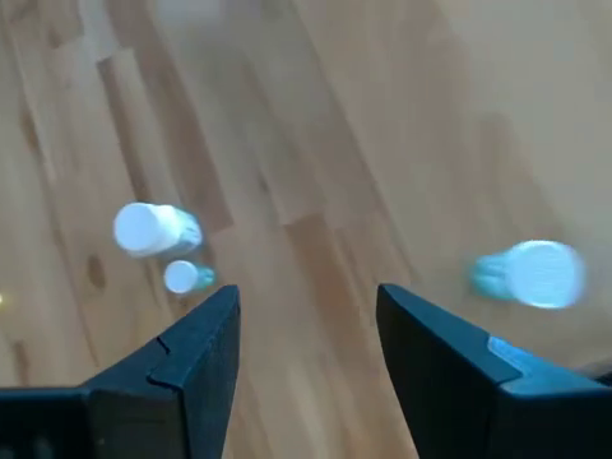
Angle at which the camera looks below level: 81°
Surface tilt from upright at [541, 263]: 88°
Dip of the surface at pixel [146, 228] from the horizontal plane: 3°
